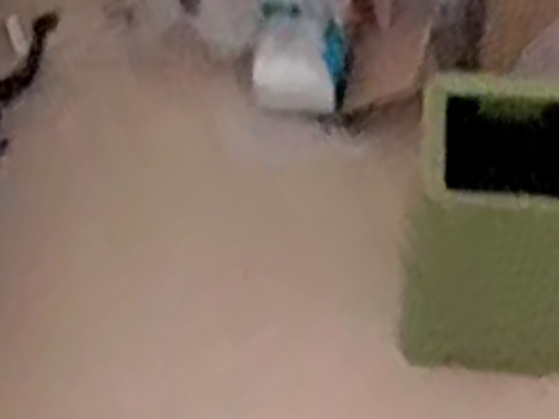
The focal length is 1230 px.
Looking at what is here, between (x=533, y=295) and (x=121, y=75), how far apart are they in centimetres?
99.8

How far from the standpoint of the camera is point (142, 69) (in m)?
1.983

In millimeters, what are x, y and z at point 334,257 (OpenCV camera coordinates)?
(87, 76, 1964)

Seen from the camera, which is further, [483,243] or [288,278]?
[288,278]

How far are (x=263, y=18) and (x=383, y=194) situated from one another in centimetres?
32.8

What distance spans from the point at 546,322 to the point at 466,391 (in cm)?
36.7

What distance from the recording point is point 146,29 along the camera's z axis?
196.5 cm

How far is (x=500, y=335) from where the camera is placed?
1651 mm

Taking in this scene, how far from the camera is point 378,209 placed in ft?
6.336

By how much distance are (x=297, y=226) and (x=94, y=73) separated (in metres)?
0.585

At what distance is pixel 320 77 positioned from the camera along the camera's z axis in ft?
6.218

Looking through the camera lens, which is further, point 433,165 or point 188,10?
point 188,10

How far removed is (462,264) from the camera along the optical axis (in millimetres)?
1593

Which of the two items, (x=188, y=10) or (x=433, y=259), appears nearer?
(x=433, y=259)

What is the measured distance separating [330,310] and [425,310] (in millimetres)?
317

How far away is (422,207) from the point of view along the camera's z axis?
156.4 centimetres

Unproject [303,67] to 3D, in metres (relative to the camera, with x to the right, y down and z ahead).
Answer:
(0.036, -0.217, 1.896)

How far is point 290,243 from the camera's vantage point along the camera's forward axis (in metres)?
1.978

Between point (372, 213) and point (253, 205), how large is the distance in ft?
0.623

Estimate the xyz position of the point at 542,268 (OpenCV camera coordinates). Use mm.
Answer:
(328, 74, 1537)

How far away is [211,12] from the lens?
190.7cm
